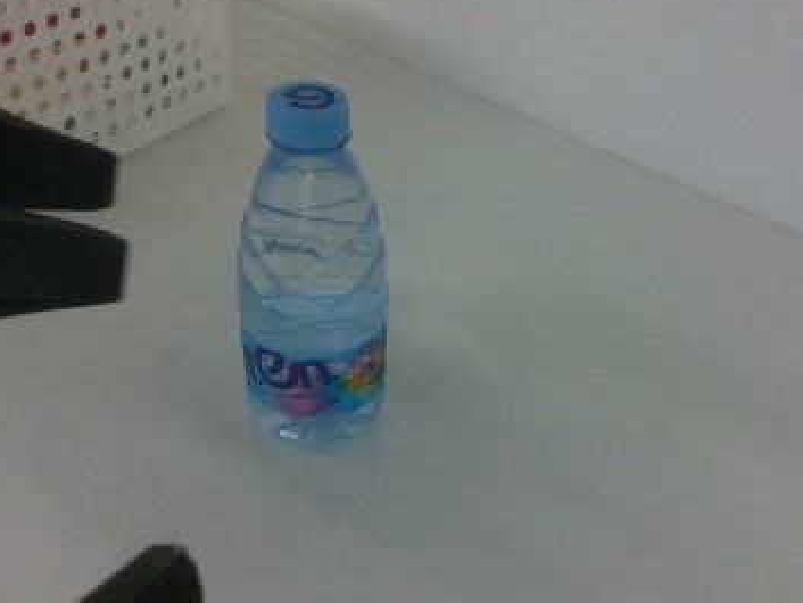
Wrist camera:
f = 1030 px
Does dragging the white basket at (69, 19) leftward take it away from the middle of the image?
yes
To drag the white basket at (69, 19) toward the middle of the image, which side of it do you hold, right or left?
right
